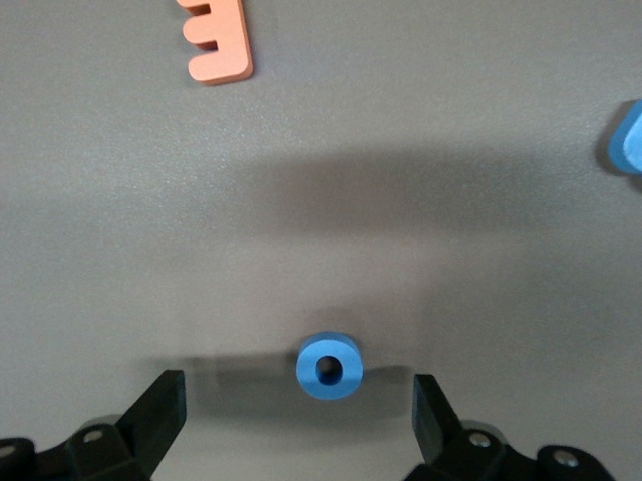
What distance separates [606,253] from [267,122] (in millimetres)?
130

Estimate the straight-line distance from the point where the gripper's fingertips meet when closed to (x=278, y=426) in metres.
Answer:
0.02

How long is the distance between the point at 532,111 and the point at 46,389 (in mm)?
213

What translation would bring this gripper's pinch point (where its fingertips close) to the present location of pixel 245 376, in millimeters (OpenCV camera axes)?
(-21, -10, -12)

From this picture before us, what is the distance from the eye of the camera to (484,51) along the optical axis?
12.9 cm

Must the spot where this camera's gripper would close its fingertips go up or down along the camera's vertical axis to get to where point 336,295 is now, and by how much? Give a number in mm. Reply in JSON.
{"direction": "up", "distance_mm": 43}

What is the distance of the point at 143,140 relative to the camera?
0.454 ft

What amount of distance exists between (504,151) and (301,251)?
79mm

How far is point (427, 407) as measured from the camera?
12.8 centimetres

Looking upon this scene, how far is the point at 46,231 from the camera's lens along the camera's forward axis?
0.14 metres

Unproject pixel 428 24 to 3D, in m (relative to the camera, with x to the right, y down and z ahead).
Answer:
(0.035, -0.073, 0.129)

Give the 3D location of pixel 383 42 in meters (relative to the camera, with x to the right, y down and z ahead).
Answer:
(0.020, -0.068, 0.130)

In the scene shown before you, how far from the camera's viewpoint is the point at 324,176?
0.454ft

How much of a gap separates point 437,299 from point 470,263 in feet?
0.06

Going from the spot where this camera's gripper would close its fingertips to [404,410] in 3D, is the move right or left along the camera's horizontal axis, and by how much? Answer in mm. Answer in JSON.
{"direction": "right", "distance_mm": 42}

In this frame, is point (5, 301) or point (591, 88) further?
point (5, 301)

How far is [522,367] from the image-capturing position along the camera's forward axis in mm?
148

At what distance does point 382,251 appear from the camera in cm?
14.2

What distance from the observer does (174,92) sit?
0.444 feet

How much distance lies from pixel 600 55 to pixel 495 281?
0.08m

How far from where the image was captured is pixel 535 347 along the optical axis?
14.6 centimetres

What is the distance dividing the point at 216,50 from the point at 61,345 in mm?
128

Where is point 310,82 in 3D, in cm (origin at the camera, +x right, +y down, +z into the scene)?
(-0.5, -5.6, 13.3)
